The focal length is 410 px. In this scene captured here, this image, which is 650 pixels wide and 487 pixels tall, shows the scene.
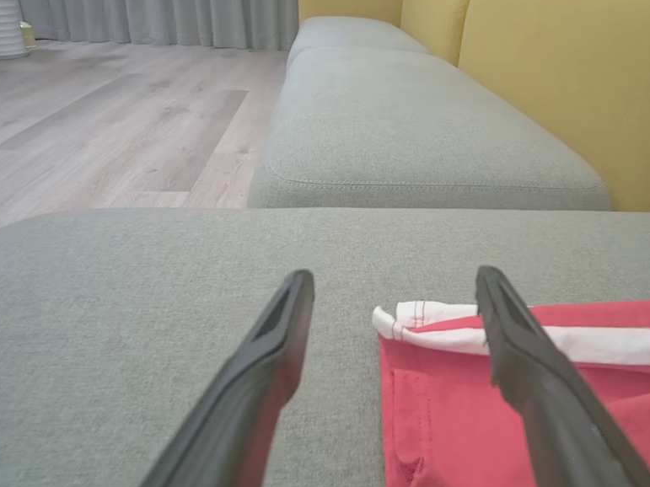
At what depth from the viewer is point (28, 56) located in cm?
291.1

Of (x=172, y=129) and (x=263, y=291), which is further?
(x=172, y=129)

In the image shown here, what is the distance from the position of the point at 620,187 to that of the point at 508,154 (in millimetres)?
212

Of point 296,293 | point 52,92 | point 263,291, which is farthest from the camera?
point 52,92

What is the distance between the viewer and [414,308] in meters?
0.256

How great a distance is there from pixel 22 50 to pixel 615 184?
3.456 metres

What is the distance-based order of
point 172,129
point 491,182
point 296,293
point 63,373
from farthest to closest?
point 172,129 > point 491,182 > point 63,373 > point 296,293

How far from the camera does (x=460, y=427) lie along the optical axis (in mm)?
183

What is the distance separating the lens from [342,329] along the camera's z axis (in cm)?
26.1

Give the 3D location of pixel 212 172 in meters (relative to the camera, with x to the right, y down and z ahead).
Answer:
(-0.356, -0.229, 1.397)

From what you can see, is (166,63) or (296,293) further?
(166,63)

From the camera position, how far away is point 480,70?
1.225 metres

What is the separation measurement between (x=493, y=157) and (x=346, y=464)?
1.737 ft

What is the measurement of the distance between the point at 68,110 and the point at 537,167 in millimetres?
1988

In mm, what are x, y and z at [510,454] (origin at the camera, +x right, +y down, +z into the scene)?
(79, 92, 166)

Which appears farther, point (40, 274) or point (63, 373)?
point (40, 274)

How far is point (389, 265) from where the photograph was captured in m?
0.319

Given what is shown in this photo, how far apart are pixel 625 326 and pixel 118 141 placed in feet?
5.642

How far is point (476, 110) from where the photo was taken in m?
0.772

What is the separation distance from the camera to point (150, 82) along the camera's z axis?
93.46 inches

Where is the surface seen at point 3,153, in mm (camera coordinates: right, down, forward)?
(-1047, -295, 1494)

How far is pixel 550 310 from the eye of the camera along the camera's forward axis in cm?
22.7

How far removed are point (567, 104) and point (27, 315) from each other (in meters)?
0.892
